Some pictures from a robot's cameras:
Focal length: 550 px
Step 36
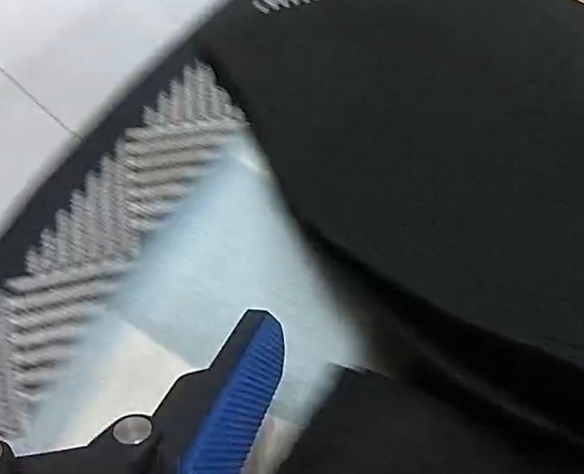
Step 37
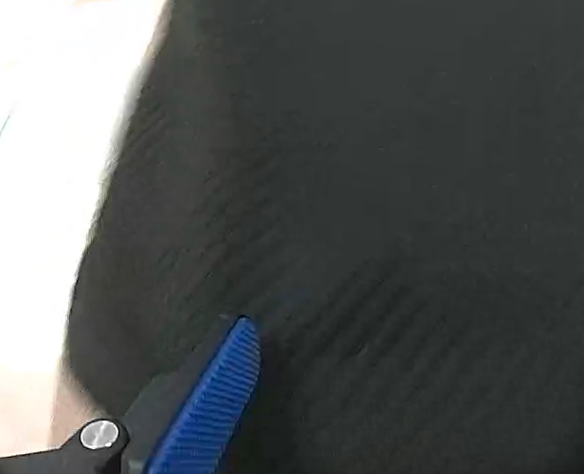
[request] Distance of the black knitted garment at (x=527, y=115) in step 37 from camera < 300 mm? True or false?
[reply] True
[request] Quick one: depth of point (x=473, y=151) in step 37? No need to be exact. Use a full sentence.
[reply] From the lens, point (x=473, y=151) in step 37 is about 152 mm away.
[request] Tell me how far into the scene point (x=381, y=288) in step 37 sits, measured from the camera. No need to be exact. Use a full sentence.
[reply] Point (x=381, y=288) in step 37 sits 135 mm from the camera.
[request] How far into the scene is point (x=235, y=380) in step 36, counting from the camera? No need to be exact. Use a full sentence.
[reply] The distance from the camera to point (x=235, y=380) in step 36 comes out to 97 mm.
